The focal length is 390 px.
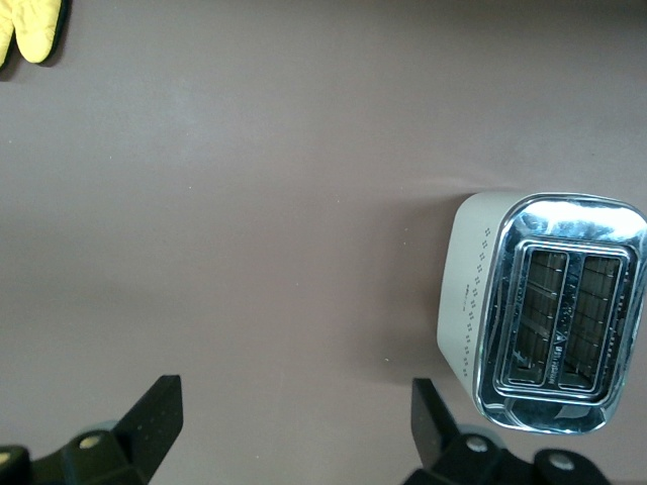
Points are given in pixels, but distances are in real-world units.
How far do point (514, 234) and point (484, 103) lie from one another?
0.802 ft

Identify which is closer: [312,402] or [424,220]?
[424,220]

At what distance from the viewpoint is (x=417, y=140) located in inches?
21.34

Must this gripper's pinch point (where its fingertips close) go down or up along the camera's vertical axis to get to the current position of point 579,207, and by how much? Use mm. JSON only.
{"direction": "up", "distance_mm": 95}

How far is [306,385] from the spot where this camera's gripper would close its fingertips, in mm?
458

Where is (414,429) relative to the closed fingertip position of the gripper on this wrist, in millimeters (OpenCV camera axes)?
(43, 7, -24)

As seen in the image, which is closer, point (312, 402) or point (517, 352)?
point (517, 352)

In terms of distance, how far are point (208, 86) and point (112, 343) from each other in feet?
1.342

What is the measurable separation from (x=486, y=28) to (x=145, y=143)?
497 millimetres

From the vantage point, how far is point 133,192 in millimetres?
563

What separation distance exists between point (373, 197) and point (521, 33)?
0.963 feet

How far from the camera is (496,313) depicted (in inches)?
15.40

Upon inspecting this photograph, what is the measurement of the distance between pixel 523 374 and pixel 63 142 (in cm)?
66.7

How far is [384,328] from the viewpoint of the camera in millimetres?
579

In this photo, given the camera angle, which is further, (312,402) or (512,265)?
(312,402)

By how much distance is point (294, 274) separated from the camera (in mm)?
572

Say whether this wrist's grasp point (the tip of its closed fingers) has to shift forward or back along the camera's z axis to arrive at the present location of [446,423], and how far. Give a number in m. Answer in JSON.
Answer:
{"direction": "back", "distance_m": 0.049}

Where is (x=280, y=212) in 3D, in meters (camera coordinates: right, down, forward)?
(-0.065, -0.045, 0.561)

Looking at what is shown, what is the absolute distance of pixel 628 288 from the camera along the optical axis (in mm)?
382

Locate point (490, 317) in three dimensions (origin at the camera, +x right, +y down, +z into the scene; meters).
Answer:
(0.166, 0.074, 0.392)

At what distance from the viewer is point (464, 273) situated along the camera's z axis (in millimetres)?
462

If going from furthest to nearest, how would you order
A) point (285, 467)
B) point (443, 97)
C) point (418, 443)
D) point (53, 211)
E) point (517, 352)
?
point (285, 467)
point (53, 211)
point (443, 97)
point (517, 352)
point (418, 443)

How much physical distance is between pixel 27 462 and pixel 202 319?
19.61 inches

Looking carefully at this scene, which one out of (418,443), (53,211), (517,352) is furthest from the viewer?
(53,211)

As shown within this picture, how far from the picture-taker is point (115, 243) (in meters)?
0.574

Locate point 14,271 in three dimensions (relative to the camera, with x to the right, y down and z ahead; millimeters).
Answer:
(-469, 41, 583)

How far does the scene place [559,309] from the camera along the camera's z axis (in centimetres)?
39.0
